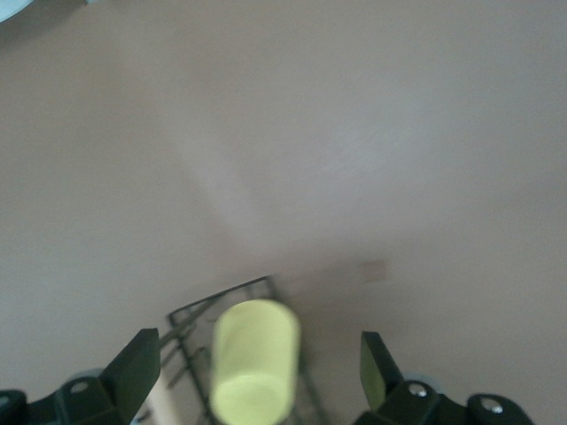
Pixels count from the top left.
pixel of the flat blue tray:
flat blue tray not found
